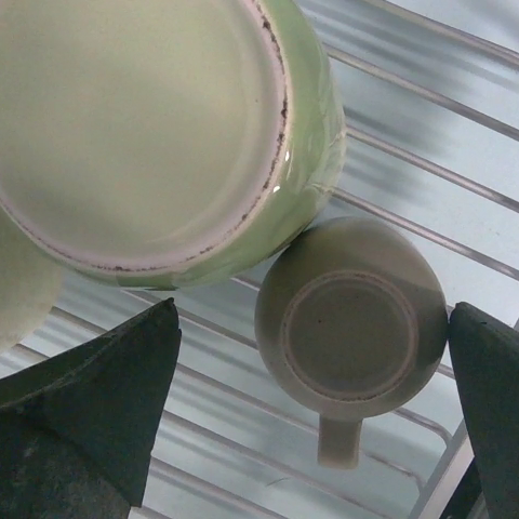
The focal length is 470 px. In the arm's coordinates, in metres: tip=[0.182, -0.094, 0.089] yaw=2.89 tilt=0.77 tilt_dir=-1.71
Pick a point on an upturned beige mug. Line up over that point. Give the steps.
Upturned beige mug: at (350, 324)
Going straight down, the gripper lands at: (312, 312)
Offset right in the picture ≈ 0.013 m
Offset up in the picture ≈ 0.002 m
Picture right, in the arm's axes = (cos(yaw), sin(yaw)) = (cos(2.89), sin(2.89)) = (-0.969, 0.249)
Picture up, in the arm's axes = (-sin(yaw), cos(yaw)) = (-0.249, -0.969)
Move = offset right × picture right + offset up × picture up = 0.013 × (-0.969, 0.249) + 0.002 × (-0.249, -0.969) = (-0.013, 0.001) m
Goal = tip + move = (0.182, -0.094) + (-0.013, 0.001) = (0.169, -0.093) m
Distance to move = √((-0.013)² + 0.001²) = 0.013 m
Lined up already (within 0.02 m)? 0.013 < 0.02, so yes
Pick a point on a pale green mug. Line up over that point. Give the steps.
Pale green mug: at (147, 130)
Going straight down, the gripper lands at: (312, 312)
Offset right in the picture ≈ -0.027 m
Offset up in the picture ≈ 0.050 m
Picture right, in the arm's axes = (cos(yaw), sin(yaw)) = (cos(2.89), sin(2.89)) = (-0.969, 0.249)
Picture up, in the arm's axes = (-sin(yaw), cos(yaw)) = (-0.249, -0.969)
Move = offset right × picture right + offset up × picture up = -0.027 × (-0.969, 0.249) + 0.050 × (-0.249, -0.969) = (0.014, -0.055) m
Goal = tip + move = (0.182, -0.094) + (0.014, -0.055) = (0.196, -0.149) m
Distance to move = √(0.014² + (-0.055)²) = 0.057 m
Lined up already (within 0.02 m)? 0.057 ≥ 0.02, so no
